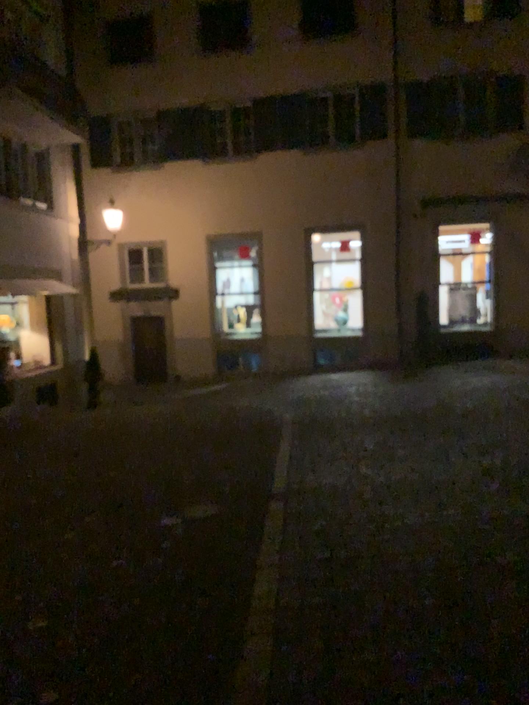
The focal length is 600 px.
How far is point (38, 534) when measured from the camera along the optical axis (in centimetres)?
455

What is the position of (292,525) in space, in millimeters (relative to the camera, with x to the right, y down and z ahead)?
(224, 1412, 4641)

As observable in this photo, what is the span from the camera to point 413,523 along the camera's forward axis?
4477 millimetres

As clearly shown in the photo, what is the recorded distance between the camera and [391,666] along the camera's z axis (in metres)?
2.66

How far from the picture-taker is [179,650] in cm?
290

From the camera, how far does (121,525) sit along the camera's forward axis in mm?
4766

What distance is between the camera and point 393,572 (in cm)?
368

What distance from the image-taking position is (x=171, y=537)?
4.53m

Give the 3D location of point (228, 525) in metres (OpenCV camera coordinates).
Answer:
(-0.28, 1.45, 4.75)

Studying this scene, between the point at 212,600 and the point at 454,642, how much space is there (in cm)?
135

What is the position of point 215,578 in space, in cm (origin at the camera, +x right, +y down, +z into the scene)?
(-30, 146, 373)

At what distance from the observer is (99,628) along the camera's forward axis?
3139mm

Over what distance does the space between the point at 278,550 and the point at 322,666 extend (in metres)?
1.47

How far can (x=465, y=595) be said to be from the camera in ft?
10.9

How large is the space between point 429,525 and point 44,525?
118 inches
